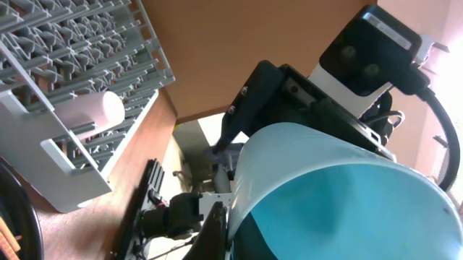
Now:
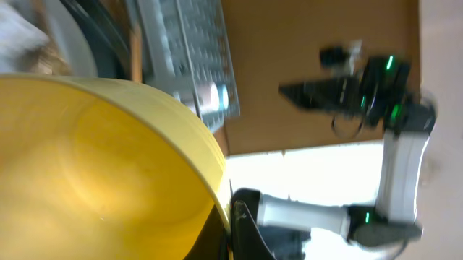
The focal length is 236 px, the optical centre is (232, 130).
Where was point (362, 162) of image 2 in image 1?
hidden
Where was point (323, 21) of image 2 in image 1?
out of view
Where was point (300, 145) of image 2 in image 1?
hidden
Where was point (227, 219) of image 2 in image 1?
on the gripper
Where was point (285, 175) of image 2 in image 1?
hidden
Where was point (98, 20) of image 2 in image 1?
out of view
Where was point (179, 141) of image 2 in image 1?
moved
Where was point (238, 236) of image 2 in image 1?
on the gripper
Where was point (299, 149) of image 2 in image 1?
hidden
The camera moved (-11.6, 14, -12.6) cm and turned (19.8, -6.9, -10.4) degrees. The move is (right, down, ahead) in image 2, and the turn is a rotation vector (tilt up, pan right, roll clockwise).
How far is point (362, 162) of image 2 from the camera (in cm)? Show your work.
Match in image 1: hidden, so can't triangulate
Estimated depth ≈ 171.6 cm
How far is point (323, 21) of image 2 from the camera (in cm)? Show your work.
Match in image 1: out of view, so can't triangulate
Estimated depth ≈ 88.3 cm
